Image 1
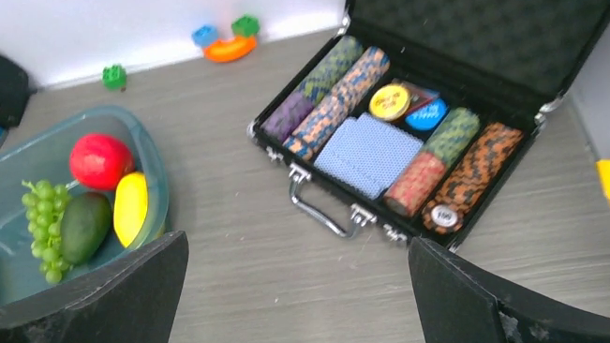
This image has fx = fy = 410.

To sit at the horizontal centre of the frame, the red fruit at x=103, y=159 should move right.
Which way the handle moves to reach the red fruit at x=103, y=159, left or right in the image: left.
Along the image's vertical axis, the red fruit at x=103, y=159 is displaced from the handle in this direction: up.
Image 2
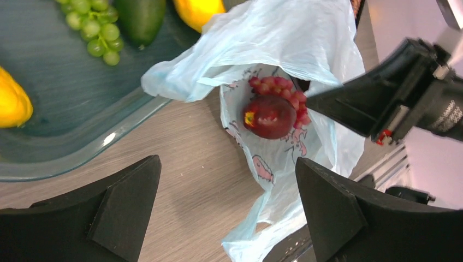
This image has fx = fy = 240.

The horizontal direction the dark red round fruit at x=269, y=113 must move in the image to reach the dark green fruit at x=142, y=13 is left.
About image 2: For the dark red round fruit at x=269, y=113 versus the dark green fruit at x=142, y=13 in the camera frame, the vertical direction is down.
